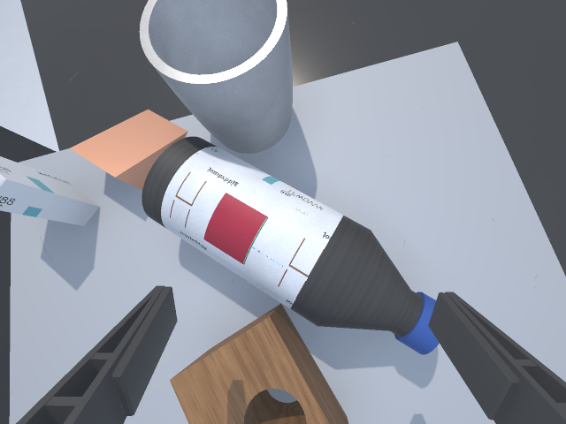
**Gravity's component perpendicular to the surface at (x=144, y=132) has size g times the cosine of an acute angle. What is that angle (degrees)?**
30

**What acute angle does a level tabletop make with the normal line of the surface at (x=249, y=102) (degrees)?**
1

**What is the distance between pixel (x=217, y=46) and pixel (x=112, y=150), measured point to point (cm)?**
11

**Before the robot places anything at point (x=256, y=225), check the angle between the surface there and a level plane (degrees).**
2

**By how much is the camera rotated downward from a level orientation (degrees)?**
77

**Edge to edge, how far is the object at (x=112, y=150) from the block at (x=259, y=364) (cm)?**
13

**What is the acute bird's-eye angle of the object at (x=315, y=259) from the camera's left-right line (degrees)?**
31

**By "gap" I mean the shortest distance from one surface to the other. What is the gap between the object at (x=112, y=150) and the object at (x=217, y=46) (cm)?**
2

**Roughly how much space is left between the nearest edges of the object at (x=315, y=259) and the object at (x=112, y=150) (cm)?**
4

